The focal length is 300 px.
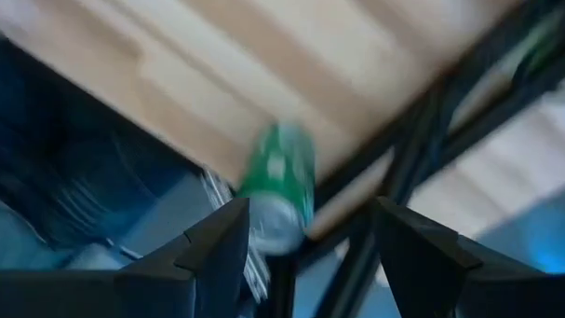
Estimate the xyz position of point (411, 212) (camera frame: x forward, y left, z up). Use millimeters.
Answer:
(91, -39, -16)

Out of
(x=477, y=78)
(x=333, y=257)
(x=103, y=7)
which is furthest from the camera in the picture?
(x=333, y=257)

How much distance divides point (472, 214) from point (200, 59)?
34.8cm

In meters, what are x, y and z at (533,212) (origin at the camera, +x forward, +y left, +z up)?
(0.341, -0.287, -0.061)

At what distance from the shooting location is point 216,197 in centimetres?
35.4

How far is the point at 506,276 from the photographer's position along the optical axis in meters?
0.057

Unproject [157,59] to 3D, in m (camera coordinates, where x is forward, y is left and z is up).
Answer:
(0.295, 0.123, 0.098)

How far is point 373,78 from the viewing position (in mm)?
280

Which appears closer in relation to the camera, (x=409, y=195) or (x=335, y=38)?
(x=409, y=195)

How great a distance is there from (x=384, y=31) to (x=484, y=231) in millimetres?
275

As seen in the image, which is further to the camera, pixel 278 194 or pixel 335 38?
pixel 335 38

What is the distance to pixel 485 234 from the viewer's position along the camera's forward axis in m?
0.368

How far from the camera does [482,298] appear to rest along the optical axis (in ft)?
0.182

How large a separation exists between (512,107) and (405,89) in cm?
9.0

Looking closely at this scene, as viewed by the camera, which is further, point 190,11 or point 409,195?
point 190,11

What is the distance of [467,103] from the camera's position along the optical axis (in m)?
0.267

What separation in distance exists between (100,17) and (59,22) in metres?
0.045

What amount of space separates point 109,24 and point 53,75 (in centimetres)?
9.7

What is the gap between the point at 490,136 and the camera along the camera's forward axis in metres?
0.277

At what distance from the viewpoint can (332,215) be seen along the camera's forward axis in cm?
37.5

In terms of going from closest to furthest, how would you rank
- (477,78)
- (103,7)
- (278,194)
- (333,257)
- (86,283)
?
(86,283) → (278,194) → (477,78) → (103,7) → (333,257)

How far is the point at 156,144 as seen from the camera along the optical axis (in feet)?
1.145

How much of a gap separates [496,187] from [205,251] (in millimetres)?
364
